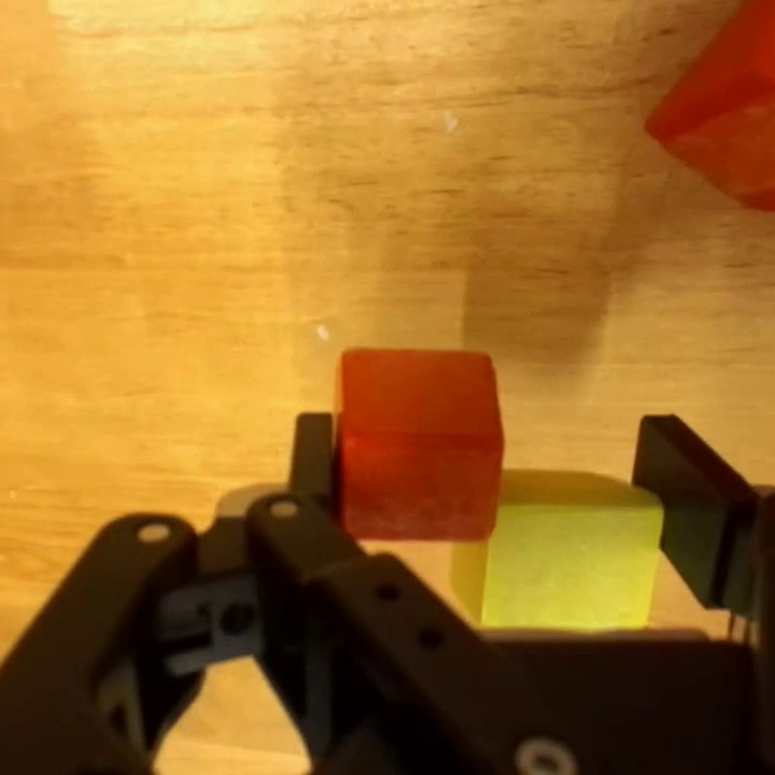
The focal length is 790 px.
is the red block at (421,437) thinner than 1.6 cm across No
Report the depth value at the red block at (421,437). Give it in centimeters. That's 14.3 cm.
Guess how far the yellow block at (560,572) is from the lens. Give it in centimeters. The camera is 15.7 cm from the yellow block at (560,572).
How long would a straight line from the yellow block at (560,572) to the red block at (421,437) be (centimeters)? Straight line: 4.2 cm.
